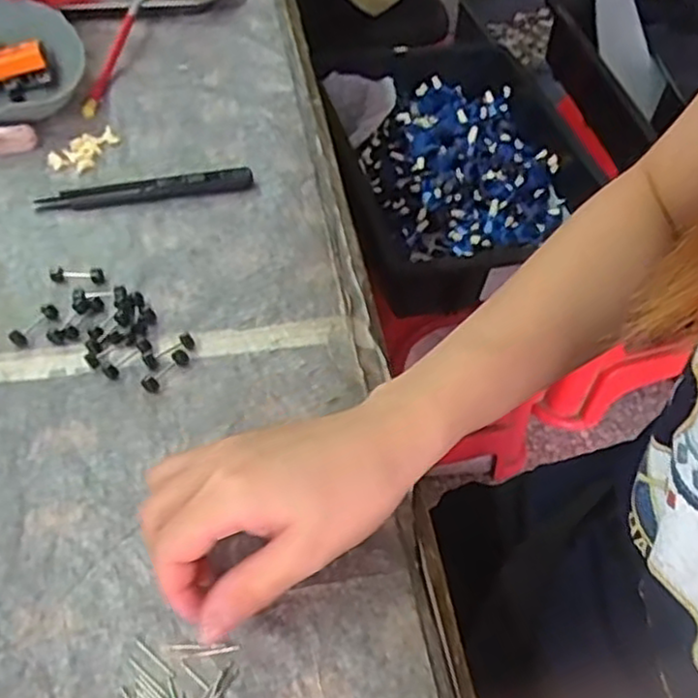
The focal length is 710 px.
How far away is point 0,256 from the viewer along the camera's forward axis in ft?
1.466

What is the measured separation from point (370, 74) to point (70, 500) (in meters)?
0.816

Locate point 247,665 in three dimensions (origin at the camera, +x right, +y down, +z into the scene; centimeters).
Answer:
(-4.3, 13.3, 28.5)

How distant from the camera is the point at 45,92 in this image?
56.0 centimetres

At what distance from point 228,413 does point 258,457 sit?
9.9 cm

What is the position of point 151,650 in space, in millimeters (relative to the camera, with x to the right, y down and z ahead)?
(-84, 128, 290)

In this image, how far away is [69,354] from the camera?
1.300ft

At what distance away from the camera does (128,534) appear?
0.325m

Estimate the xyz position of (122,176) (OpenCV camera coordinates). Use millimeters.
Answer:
(-151, -112, 496)

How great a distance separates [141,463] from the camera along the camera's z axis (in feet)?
1.155

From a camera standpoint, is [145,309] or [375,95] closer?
[145,309]

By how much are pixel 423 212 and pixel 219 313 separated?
0.500 m

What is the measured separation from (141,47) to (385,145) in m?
0.388

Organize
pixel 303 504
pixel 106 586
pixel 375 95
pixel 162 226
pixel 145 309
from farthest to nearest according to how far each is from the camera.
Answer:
1. pixel 375 95
2. pixel 162 226
3. pixel 145 309
4. pixel 106 586
5. pixel 303 504

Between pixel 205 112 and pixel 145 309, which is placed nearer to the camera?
pixel 145 309

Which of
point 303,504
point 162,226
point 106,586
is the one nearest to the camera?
point 303,504

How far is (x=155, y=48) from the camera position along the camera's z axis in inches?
24.09

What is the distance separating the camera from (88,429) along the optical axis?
0.365 metres

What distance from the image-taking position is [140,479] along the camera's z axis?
1.134ft

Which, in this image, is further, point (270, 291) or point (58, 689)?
point (270, 291)

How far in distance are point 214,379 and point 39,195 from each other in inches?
7.84

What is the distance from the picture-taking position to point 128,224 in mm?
467

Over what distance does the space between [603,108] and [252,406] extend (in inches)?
34.41
